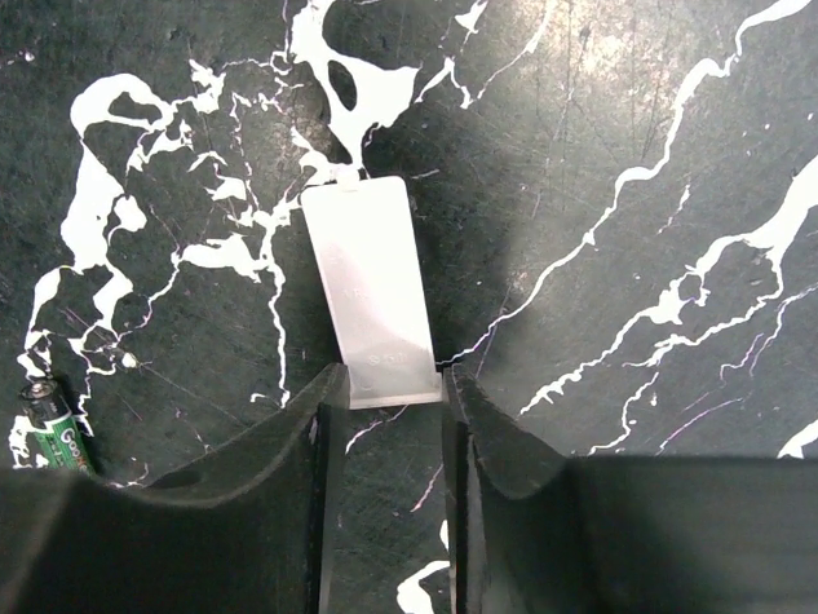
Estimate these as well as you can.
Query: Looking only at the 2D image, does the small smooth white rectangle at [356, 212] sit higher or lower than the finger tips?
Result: Higher
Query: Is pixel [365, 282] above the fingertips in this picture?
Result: Yes
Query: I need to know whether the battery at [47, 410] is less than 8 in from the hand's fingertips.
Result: Yes
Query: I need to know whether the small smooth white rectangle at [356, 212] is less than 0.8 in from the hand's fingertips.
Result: No
